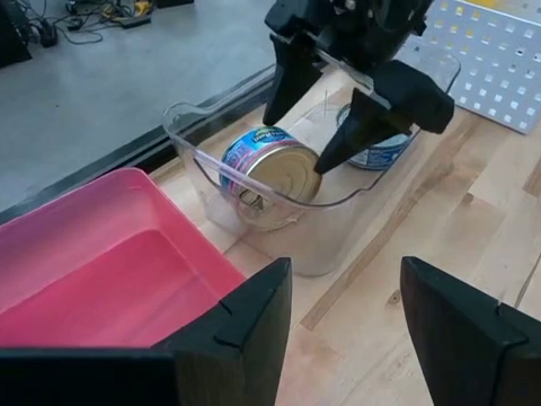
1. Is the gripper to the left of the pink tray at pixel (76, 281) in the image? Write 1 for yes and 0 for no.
0
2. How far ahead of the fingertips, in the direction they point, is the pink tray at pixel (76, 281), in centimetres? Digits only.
16.5
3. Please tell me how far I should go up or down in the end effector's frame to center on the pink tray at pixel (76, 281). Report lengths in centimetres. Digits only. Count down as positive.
+10.6
